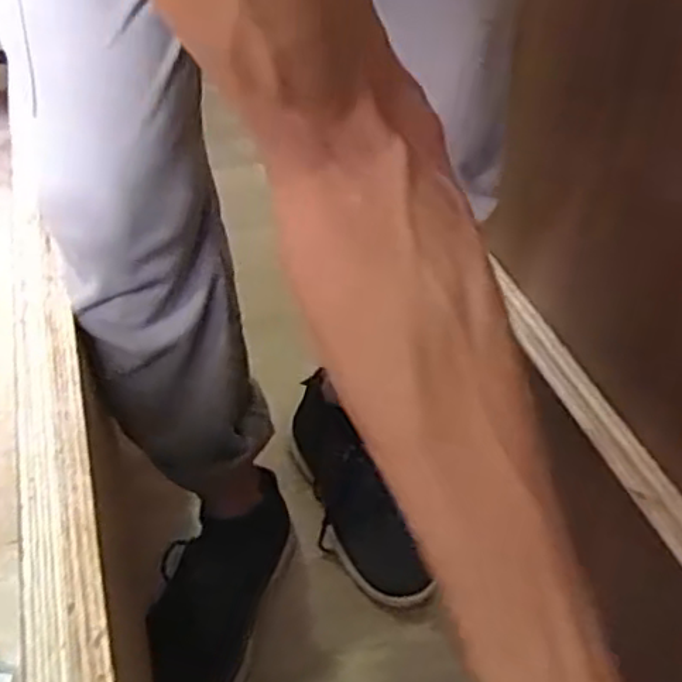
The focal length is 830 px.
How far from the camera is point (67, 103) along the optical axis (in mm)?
421

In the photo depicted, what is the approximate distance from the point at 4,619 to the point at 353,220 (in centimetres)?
33.8

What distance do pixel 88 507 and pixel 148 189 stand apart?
17.2 cm

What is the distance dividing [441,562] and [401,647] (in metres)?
0.501

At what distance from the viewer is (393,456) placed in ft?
1.068

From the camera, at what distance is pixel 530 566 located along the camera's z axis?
0.326 m

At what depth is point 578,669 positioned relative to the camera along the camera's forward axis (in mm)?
316

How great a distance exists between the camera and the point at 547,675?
314 mm

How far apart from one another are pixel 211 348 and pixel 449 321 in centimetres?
26.1

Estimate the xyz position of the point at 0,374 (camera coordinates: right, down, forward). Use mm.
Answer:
(-283, 29, 661)

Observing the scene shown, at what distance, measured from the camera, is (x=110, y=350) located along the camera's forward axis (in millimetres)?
509

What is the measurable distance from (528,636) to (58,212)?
31.0 centimetres

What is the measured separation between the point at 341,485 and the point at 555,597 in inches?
27.60

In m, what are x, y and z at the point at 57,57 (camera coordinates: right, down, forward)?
(-0.144, -0.142, 0.414)

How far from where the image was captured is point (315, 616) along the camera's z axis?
2.585 feet

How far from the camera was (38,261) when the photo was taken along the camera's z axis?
1.740 ft

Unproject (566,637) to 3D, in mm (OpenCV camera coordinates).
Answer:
(85, 114, 320)

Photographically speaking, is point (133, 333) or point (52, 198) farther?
point (133, 333)

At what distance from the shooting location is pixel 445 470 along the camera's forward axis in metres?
0.327
